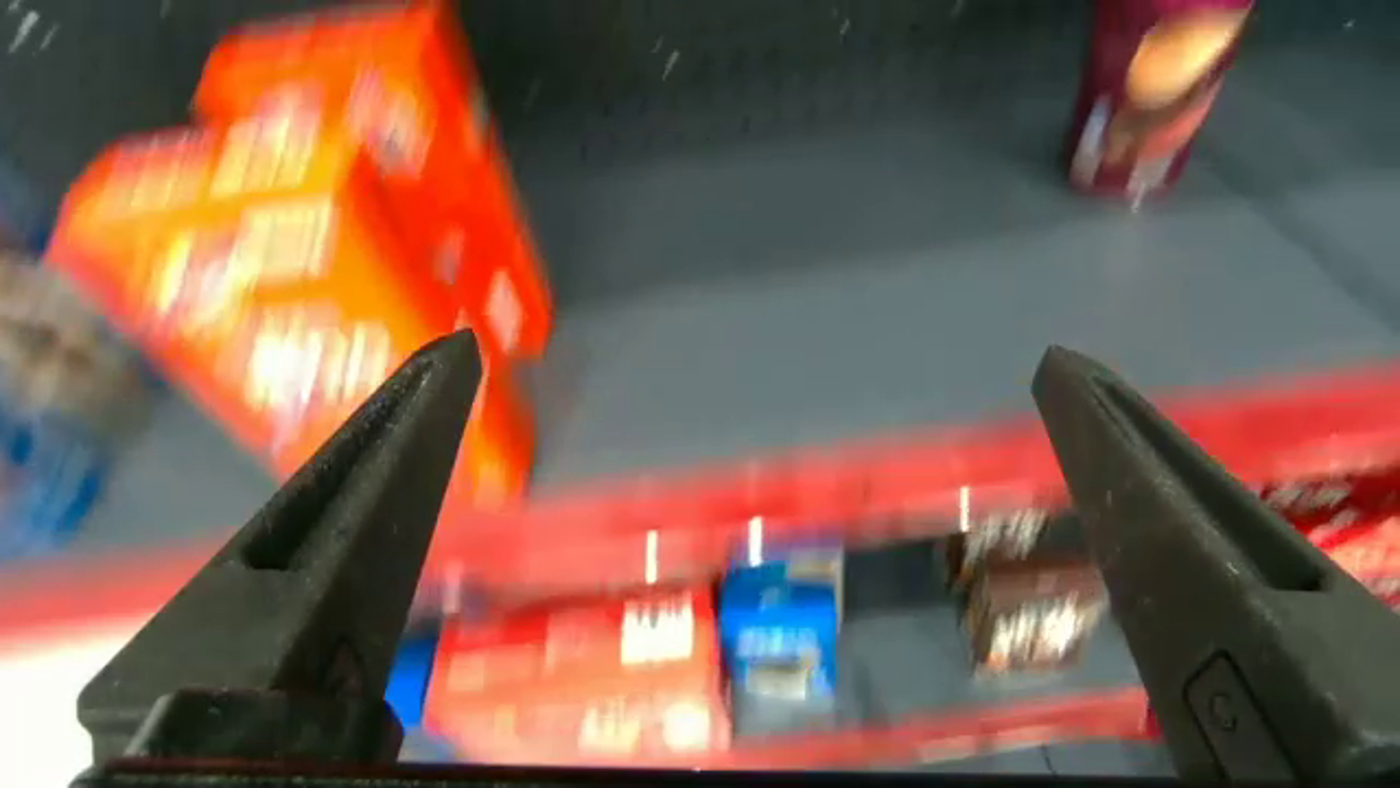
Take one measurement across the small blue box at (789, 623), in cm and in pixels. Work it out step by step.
Physical span ≈ 9.7 cm
Edge pixels: (720, 623), (838, 623)
Span in the image = 838 − 720 = 118 px
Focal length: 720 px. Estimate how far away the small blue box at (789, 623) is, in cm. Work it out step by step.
Distance = focal length × physical span / span in the image = 720 × 9.7 / 118 = 59.2 cm
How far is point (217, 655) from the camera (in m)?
0.067
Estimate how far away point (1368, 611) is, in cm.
7.3
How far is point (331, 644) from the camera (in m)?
0.077
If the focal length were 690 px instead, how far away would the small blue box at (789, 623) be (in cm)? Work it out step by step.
Distance = focal length × physical span / span in the image = 690 × 9.7 / 118 = 56.7 cm
